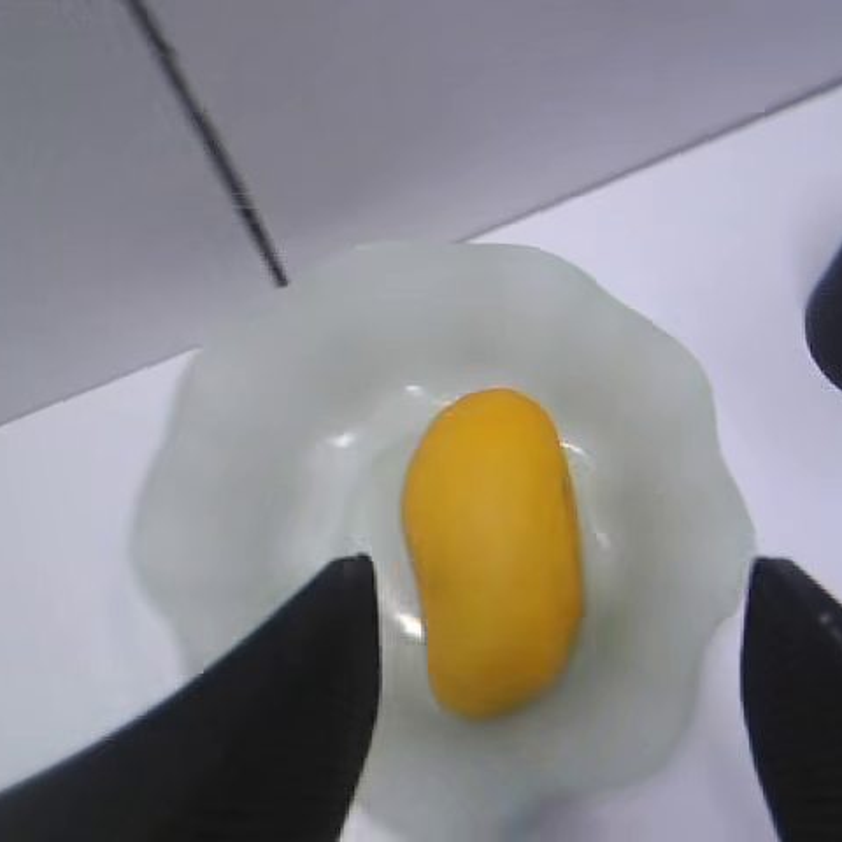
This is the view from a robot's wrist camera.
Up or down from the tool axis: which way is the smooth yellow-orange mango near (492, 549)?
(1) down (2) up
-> (1)
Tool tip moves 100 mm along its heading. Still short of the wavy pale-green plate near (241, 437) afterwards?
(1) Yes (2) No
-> (1)
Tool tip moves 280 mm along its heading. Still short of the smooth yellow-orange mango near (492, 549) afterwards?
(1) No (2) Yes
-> (1)
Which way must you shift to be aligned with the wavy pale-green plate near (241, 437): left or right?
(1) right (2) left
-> (2)
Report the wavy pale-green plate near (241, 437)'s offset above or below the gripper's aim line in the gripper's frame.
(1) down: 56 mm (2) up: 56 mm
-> (1)
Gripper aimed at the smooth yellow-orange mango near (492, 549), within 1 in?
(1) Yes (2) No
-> (2)
